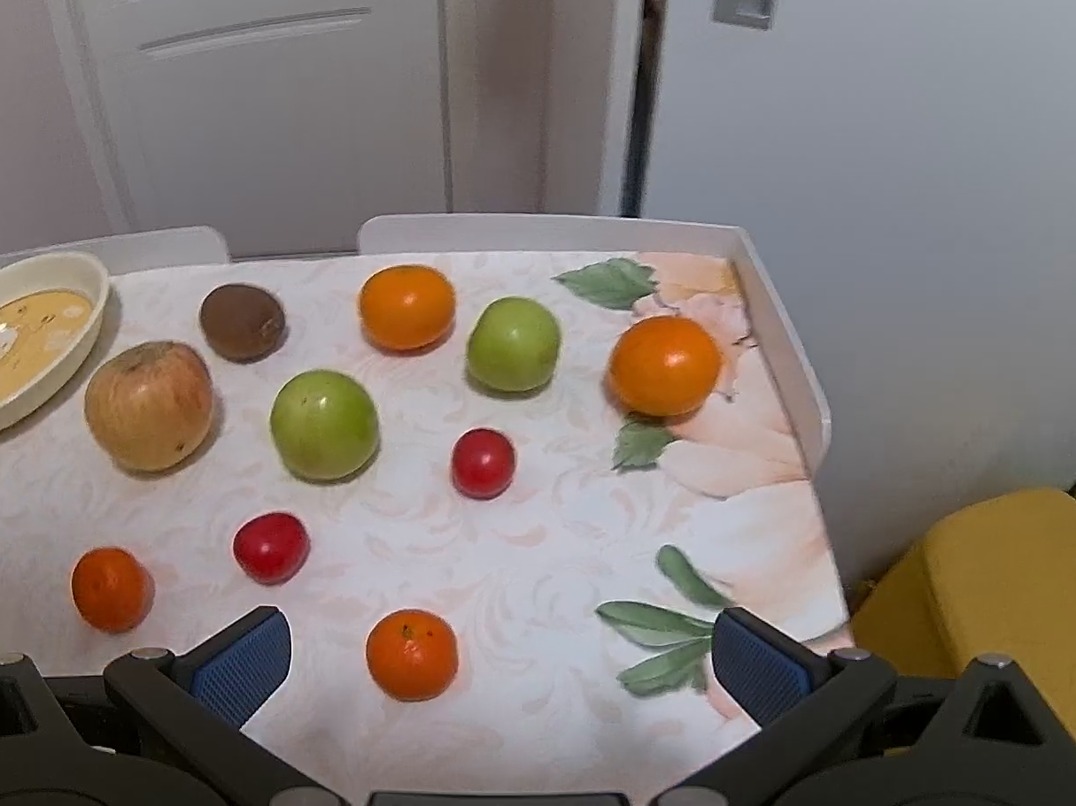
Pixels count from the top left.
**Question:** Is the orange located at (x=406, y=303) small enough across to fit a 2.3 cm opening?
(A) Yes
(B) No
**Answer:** B

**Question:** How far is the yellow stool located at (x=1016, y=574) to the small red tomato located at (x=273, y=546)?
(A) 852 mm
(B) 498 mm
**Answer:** A

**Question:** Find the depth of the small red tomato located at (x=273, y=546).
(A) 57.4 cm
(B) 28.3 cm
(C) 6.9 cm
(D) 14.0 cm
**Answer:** B

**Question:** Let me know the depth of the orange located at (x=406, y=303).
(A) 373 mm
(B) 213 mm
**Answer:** A

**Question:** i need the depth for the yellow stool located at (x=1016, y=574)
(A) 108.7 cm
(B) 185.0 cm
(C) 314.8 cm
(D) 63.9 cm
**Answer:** D

